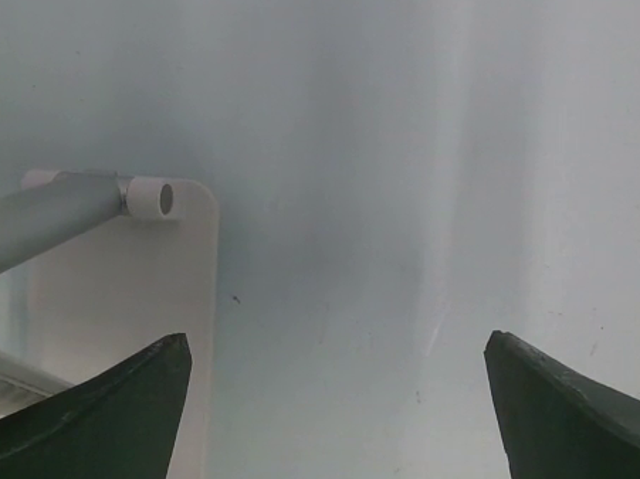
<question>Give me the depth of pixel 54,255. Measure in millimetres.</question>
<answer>205 millimetres</answer>
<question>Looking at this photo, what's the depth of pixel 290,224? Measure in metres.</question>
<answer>0.198 metres</answer>
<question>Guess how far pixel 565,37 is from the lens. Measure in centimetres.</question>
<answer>18.8 centimetres</answer>
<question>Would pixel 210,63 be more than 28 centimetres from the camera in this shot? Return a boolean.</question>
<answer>false</answer>
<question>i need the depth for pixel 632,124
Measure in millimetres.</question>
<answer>188 millimetres</answer>
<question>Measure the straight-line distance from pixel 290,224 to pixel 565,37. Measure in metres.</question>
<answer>0.114 metres</answer>
